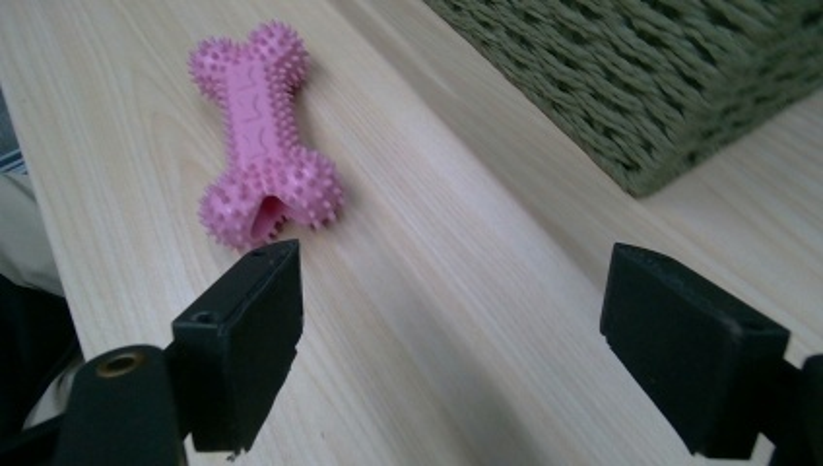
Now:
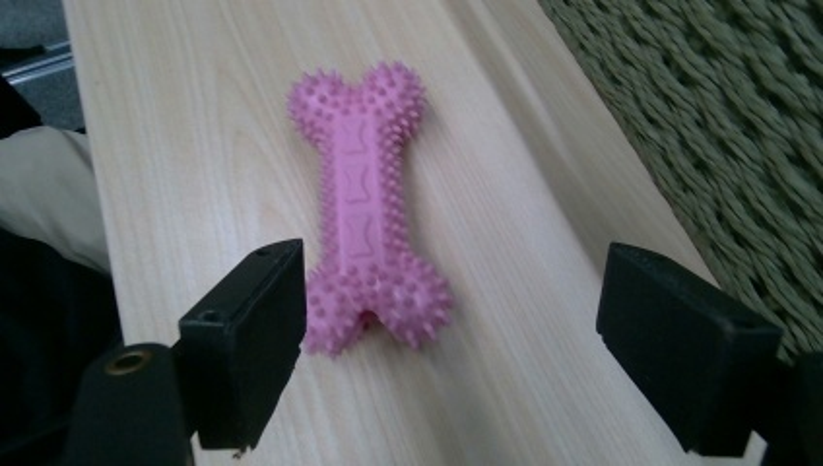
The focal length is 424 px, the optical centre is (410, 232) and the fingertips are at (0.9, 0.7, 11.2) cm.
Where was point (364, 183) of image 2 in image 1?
[255, 106]
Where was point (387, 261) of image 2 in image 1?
[279, 154]
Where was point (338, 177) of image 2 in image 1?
[234, 107]
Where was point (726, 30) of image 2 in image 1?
out of view
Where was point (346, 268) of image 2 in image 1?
[246, 166]
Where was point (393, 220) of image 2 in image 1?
[283, 128]
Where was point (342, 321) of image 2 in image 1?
[245, 203]
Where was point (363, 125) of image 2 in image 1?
[251, 68]
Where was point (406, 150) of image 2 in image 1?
[298, 94]
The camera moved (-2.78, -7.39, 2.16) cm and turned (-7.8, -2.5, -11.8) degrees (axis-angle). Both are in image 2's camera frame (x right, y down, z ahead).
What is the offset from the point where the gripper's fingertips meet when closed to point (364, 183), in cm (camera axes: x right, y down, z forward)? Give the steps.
Match in image 1: (255, 106)
Lens distortion: small
Corrected for the turn = (255, 106) rotated by (7.8, 2.5, 11.8) degrees = (304, 14)
Shift in y = 14 - 183 = -169 px
Pixels from centre = 14 - 232 = -218 px
Depth = (focal length * move down - pixels from centre * move ahead) / shift = (424 * (-7.39) - (-218) * 2.16) / (-169) = (-3133.36 - (-470.88)) / (-169) = -2662.48 / (-169) = 15.8 cm
Right of the camera = (x - centre x) * depth / focal length = (364 - 410) * 15.8 / 424 = -1.7 cm
Down from the camera = (y - centre y) * depth / focal length = (183 - 232) * 15.8 / 424 = -1.8 cm
From the fingertips = (right, down, depth) - fingertips = (-1.7, -1.8, 15.8) - (0.9, 0.7, 11.2) = (-2.6, -2.5, 4.6) cm
Would closing now pinch that exact spot? no
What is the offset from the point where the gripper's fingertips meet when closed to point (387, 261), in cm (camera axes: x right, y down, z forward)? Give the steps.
Match in image 1: (279, 154)
Lens distortion: small
Corrected for the turn = (279, 154) rotated by (7.8, 2.5, 11.8) degrees = (319, 70)
Shift in y = 70 - 261 = -191 px
Pixels from centre = 70 - 232 = -162 px
Depth = (focal length * move down - pixels from centre * move ahead) / shift = (424 * (-7.39) - (-162) * 2.16) / (-191) = (-3133.36 - (-349.92)) / (-191) = -2783.44 / (-191) = 14.6 cm
Right of the camera = (x - centre x) * depth / focal length = (387 - 410) * 14.6 / 424 = -0.8 cm
Down from the camera = (y - centre y) * depth / focal length = (261 - 232) * 14.6 / 424 = 1.0 cm
From the fingertips = (right, down, depth) - fingertips = (-0.8, 1.0, 14.6) - (0.9, 0.7, 11.2) = (-1.7, 0.3, 3.4) cm
Would closing now pinch that exact spot? no
